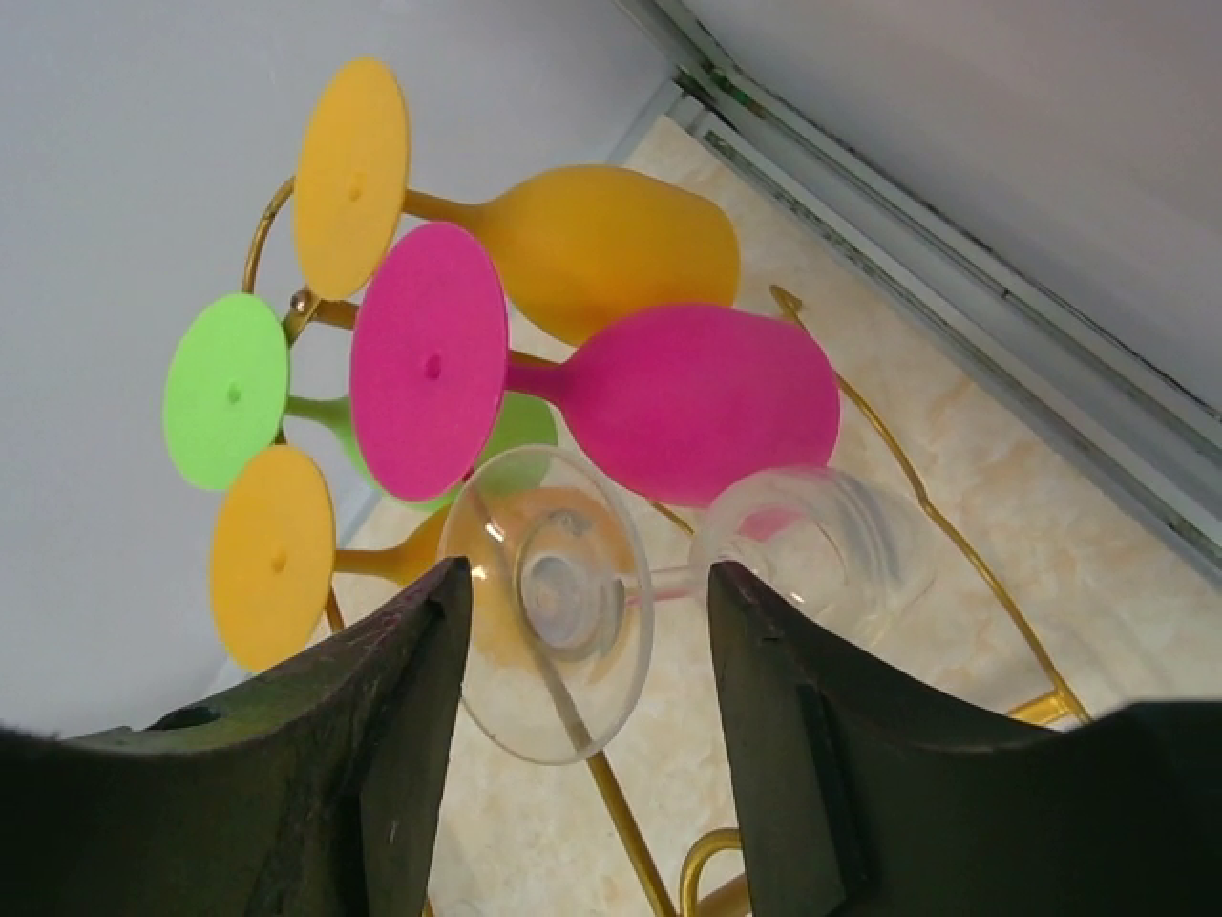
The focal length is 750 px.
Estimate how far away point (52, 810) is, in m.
0.04
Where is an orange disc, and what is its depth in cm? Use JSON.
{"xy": [350, 182], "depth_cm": 23.9}
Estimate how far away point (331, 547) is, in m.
0.23
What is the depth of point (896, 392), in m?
0.47
